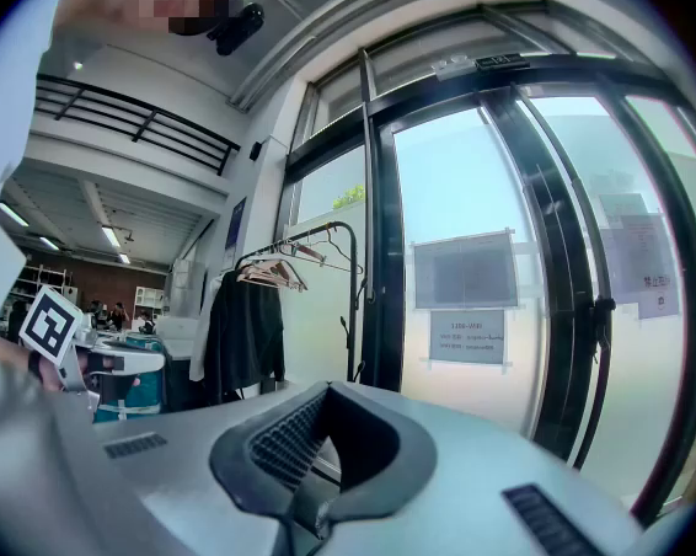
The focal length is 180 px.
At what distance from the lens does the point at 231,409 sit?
0.199 ft

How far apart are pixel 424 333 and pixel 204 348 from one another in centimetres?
104.4

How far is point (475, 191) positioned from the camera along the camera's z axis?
2.432ft

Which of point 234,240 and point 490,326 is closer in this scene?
point 490,326

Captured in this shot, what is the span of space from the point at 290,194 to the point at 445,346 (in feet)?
5.440

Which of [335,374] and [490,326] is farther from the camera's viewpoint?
[335,374]

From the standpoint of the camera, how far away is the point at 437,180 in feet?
2.807

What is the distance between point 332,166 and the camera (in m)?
1.408

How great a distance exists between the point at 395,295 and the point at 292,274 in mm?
516

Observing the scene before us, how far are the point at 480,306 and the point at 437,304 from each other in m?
0.174

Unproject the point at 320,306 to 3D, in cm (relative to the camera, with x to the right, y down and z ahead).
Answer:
(-16.8, 17.7, 111.5)

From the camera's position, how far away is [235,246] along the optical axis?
1.305 meters

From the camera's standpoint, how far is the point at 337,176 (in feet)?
4.422

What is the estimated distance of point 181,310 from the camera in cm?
147.2

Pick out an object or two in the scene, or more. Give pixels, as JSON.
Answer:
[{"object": "small hook", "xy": [343, 327]}]

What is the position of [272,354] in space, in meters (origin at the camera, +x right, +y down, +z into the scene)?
(-0.472, 0.484, 1.058)

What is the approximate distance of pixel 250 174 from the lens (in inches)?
59.10

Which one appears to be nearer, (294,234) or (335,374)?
(335,374)
